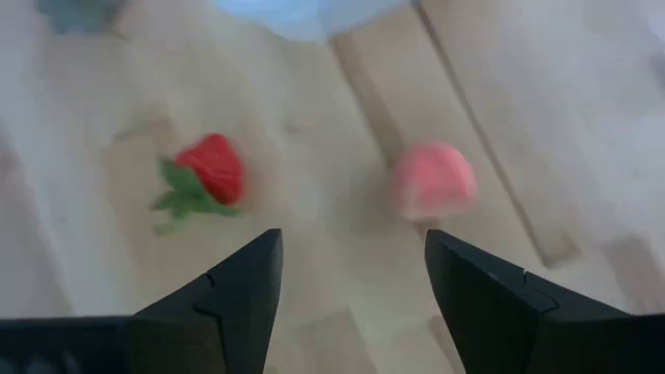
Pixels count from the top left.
Question: How far is the strawberry at pixel (209,168) displaced sideways from the gripper fingers, in cm? A rough figure will do.
Answer: 6 cm to the left.

Question: How far into the scene is the strawberry at pixel (209,168), counting from the camera, in cm? A rough figure will do.
Answer: 14 cm.

